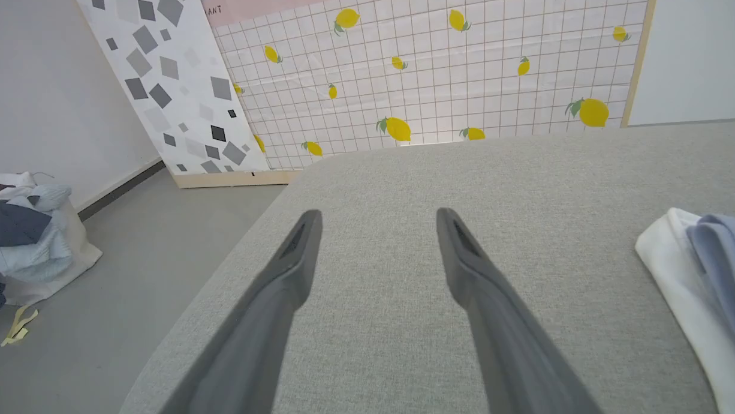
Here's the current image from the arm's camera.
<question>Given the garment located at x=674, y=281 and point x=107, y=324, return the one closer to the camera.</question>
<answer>garment located at x=674, y=281</answer>
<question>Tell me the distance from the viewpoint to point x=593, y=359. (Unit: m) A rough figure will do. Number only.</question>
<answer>0.18</answer>
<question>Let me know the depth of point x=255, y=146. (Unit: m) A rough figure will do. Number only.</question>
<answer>1.17</answer>
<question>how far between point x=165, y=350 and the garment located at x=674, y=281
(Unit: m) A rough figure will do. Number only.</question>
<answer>0.43</answer>
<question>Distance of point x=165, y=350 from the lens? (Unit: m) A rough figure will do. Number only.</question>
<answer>0.28</answer>
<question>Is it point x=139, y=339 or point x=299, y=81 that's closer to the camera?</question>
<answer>point x=139, y=339</answer>
